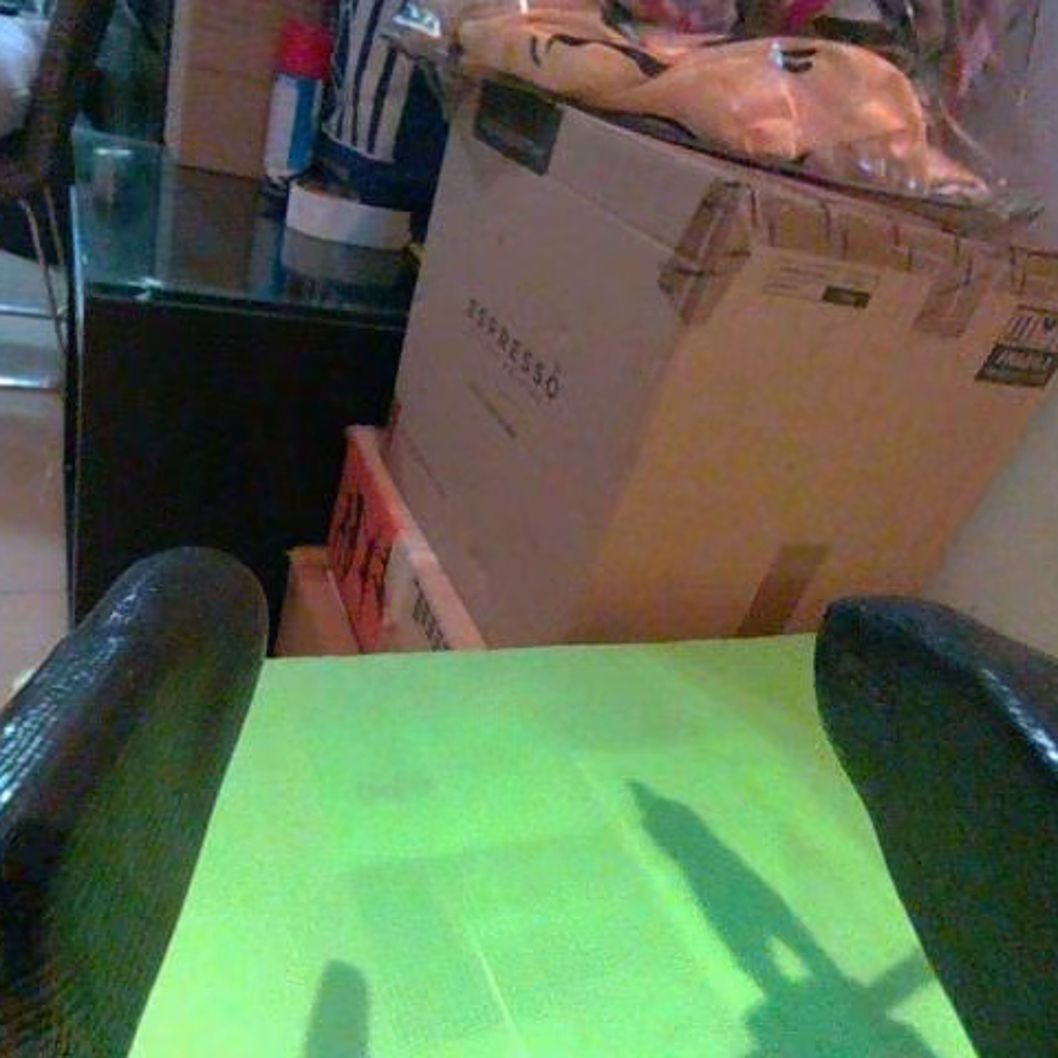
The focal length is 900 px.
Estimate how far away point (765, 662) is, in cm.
53.8
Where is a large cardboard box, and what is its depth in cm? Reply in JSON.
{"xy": [715, 397], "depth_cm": 47.1}
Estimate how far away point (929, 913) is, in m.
0.083
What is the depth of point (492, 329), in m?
0.621
